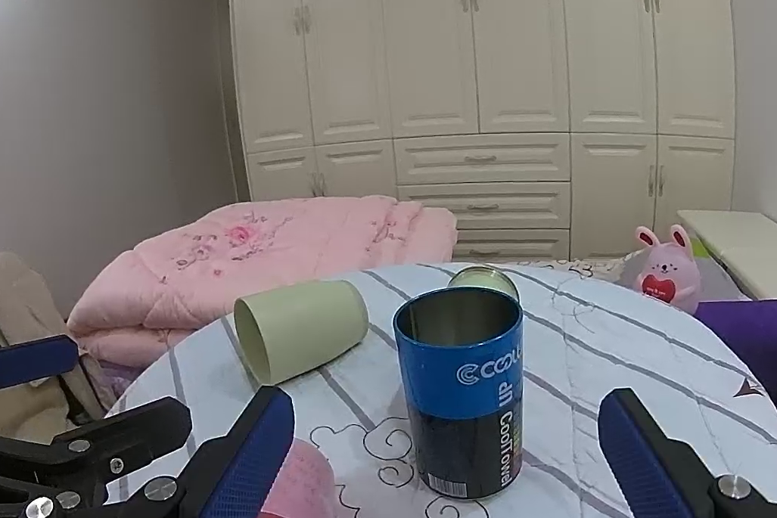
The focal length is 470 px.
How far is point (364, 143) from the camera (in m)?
2.121
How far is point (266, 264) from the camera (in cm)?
112.3
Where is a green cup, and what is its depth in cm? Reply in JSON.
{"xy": [290, 329], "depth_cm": 35.7}
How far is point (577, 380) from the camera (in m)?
0.349
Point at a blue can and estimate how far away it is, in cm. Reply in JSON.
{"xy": [471, 424], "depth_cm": 22.6}
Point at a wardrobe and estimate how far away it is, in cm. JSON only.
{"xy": [480, 1], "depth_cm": 179.1}
